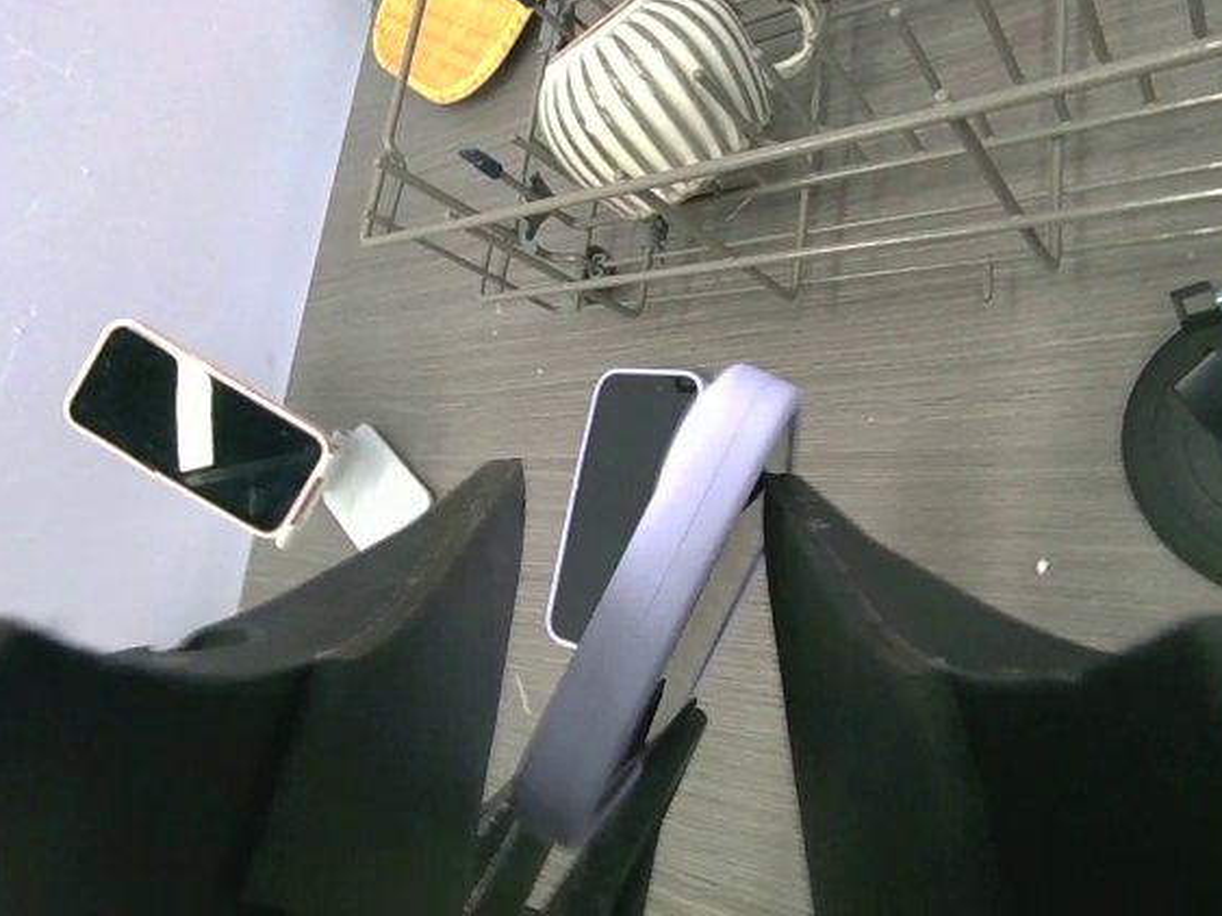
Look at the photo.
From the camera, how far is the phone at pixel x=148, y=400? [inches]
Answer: Approx. 19.7 inches
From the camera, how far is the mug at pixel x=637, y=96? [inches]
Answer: Approx. 13.3 inches
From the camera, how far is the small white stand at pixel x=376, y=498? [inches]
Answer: Approx. 22.5 inches
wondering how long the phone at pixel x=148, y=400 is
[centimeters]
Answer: Approx. 15.4 centimeters
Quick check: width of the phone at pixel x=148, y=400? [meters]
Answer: Approx. 0.074 meters
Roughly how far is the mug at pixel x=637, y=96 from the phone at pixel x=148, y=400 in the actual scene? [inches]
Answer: Approx. 14.1 inches
